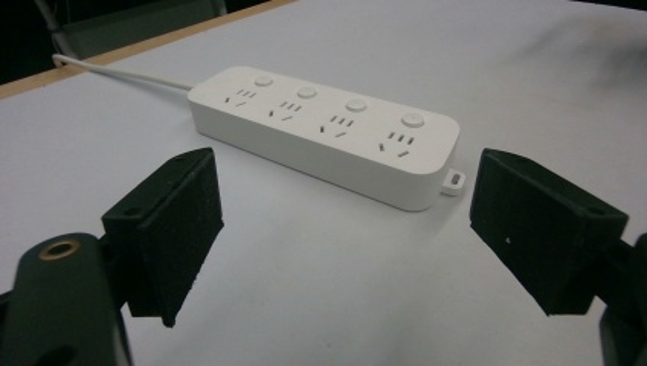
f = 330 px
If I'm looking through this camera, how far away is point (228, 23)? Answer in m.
0.48 metres or so.

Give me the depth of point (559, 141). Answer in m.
Roughly 0.25 metres from the viewpoint.

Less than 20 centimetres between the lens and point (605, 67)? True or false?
false

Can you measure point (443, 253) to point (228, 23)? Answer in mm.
I get 451 millimetres.

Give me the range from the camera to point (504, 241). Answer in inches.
About 4 inches.

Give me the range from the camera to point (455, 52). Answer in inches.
It's about 15 inches away.

